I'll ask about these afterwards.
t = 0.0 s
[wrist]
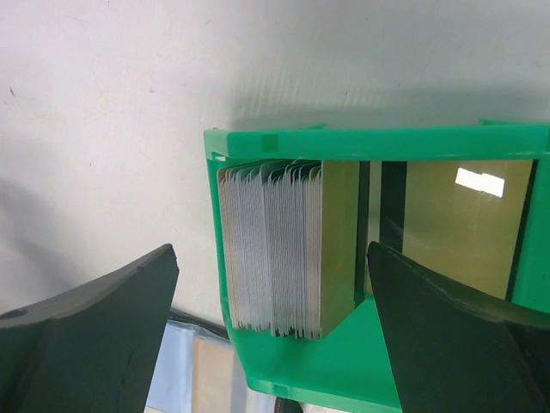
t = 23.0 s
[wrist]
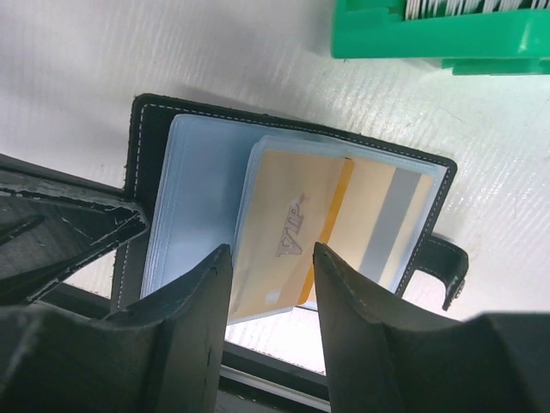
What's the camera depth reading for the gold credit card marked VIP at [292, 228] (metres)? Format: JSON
{"result_m": 0.162}
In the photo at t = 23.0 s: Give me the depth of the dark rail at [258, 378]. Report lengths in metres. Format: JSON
{"result_m": 0.230}
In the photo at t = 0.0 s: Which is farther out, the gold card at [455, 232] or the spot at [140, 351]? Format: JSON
{"result": "gold card at [455, 232]"}
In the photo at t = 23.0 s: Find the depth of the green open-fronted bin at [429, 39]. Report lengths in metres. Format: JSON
{"result_m": 0.099}
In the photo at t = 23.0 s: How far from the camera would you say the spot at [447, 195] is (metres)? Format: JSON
{"result_m": 0.177}
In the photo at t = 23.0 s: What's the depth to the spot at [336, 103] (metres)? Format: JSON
{"result_m": 0.163}
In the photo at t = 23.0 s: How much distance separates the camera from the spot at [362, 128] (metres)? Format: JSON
{"result_m": 0.167}
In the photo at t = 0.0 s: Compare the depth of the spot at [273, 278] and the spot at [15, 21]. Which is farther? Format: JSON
{"result": "spot at [15, 21]"}
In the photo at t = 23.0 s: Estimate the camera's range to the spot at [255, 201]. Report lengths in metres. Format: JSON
{"result_m": 0.145}
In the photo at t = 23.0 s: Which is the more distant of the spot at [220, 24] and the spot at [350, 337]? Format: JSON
{"result": "spot at [220, 24]"}
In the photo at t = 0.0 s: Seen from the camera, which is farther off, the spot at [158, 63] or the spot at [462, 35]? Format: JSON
{"result": "spot at [158, 63]"}
